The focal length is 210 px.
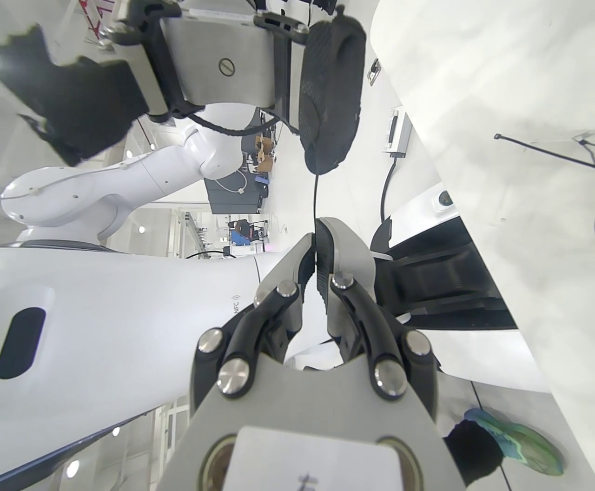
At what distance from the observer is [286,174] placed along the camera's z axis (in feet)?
11.784

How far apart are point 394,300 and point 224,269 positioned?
0.554m

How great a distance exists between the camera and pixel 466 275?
63.6 centimetres

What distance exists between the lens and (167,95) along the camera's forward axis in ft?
0.380

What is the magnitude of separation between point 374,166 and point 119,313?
151.0 cm

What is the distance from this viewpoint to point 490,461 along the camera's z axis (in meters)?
0.709

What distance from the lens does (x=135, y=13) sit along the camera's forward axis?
94mm

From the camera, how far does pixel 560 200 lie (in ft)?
0.661

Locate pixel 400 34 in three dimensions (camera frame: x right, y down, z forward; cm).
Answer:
(15.5, -35.5, 37.6)

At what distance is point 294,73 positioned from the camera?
11.2 cm

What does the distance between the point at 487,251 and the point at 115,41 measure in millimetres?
363

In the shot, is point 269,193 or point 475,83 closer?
point 475,83

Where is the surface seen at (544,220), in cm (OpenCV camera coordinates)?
(23.4, -0.9, 21.2)

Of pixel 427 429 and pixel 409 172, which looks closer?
pixel 427 429

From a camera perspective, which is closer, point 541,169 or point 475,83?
point 541,169

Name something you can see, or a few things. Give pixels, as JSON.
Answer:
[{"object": "thin black zip tie", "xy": [315, 200]}]

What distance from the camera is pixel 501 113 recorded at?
0.244 m

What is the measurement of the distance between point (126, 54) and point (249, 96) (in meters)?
0.057
